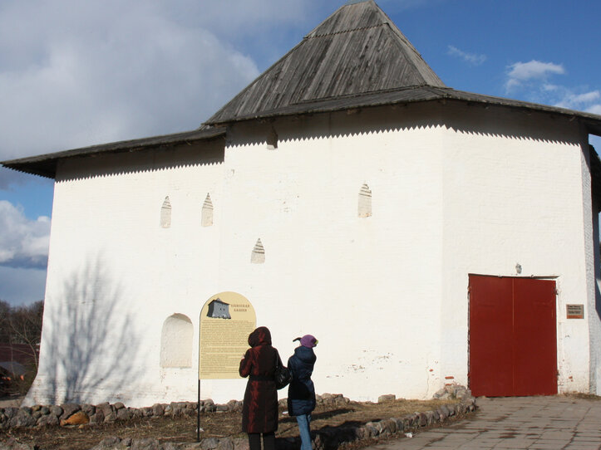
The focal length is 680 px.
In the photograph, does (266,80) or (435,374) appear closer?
(435,374)

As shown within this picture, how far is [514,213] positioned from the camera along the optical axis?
43.5ft

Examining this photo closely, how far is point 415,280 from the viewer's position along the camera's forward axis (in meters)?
12.9

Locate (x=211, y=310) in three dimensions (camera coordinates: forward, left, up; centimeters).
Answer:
(812, 103, -100)

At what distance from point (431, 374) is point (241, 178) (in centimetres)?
618

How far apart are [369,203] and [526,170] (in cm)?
329

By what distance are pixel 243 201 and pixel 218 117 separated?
2828 millimetres

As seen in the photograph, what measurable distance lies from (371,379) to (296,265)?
2890 millimetres

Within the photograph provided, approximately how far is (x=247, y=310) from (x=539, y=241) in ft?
24.6

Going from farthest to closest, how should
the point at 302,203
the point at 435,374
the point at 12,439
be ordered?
the point at 302,203, the point at 435,374, the point at 12,439

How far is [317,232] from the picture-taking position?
14264 mm

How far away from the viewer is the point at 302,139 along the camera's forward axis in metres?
14.8

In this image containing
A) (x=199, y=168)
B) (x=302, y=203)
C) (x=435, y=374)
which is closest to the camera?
(x=435, y=374)

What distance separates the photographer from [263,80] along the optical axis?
57.6 ft

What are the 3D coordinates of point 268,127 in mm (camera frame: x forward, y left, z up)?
(15354, 719, 2210)

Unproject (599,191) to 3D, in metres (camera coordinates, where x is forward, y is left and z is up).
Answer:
(17.68, -8.10, 0.91)

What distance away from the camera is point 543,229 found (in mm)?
13409

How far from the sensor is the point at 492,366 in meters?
12.8

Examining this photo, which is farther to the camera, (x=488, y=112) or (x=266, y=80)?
(x=266, y=80)

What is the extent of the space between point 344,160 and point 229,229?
3190mm

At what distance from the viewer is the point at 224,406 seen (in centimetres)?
1149

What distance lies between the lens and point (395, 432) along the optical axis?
8.27 meters
